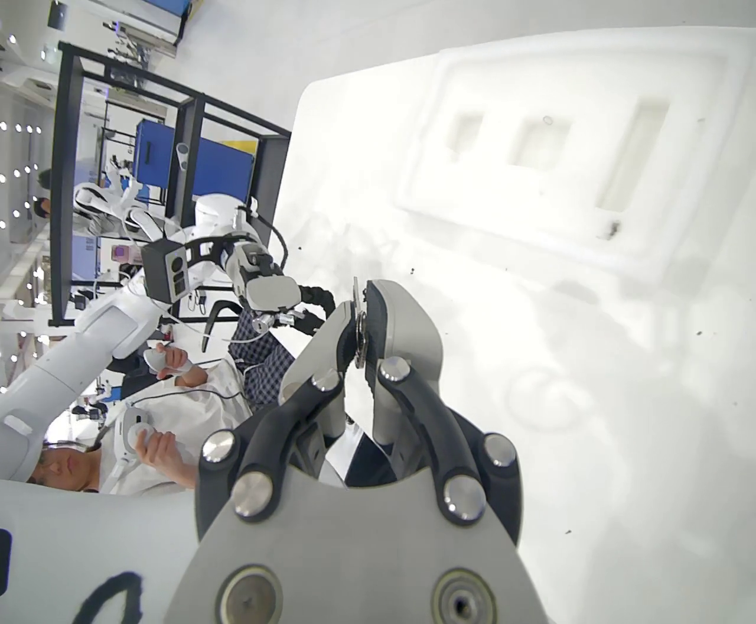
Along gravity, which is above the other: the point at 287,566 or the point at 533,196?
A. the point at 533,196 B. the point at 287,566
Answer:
B
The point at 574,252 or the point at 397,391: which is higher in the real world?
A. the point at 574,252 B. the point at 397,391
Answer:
B
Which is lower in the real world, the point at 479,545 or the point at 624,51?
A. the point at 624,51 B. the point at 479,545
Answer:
A
